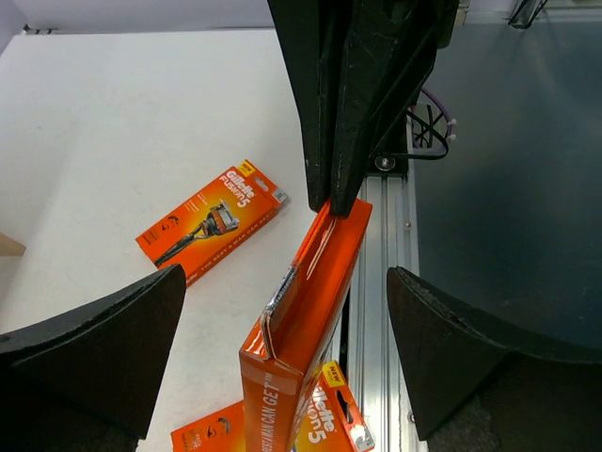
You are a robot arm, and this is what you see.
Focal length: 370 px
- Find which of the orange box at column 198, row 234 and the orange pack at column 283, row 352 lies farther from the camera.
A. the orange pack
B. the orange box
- B
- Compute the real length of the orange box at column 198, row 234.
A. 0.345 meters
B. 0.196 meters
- B
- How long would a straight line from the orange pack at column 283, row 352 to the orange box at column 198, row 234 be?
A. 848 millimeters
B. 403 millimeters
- B
